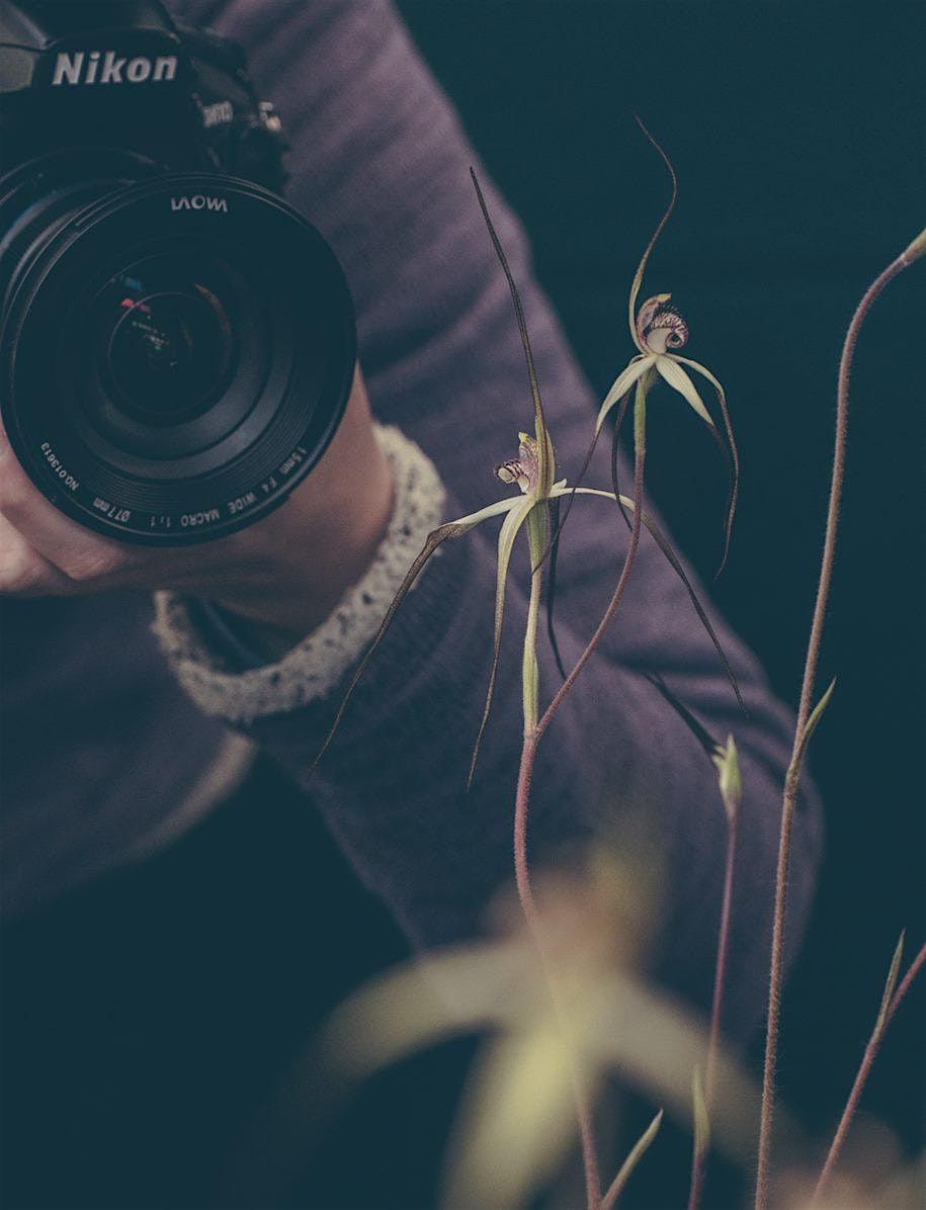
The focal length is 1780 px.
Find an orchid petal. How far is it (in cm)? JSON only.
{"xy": [500, 605], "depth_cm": 36.7}
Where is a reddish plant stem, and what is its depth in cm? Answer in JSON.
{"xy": [624, 570], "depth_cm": 36.5}
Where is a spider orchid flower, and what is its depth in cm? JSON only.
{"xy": [665, 361], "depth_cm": 37.9}
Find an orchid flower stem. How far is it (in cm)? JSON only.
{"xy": [519, 850], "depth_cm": 37.9}
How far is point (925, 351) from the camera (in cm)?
56.3
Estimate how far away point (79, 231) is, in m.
0.56
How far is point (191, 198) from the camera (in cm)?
56.8
